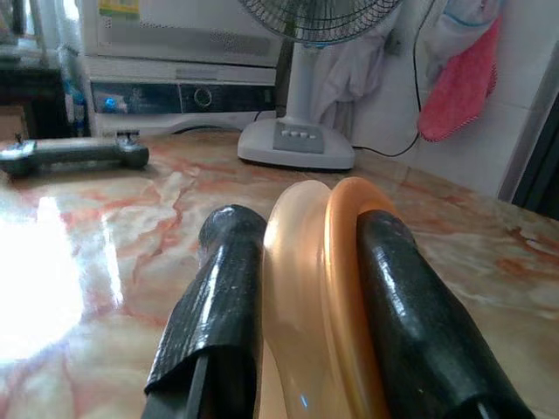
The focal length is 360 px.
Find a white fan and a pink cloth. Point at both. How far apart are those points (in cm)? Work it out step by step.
White fan: at (292, 141), depth ≈ 67.7 cm
Pink cloth: at (455, 104), depth ≈ 77.5 cm
Gap across the image ≈ 37.5 cm
Depth gap = 77.5 - 67.7 = 9.8 cm
Total distance = √(gap across the image² + depth gap²) = √(37.5² + 9.8²) = 38.8 cm
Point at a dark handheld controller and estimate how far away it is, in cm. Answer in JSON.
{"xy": [22, 157], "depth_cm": 50.1}
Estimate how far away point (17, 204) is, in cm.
44.0
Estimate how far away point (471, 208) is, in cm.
59.1
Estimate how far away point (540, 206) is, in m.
0.796
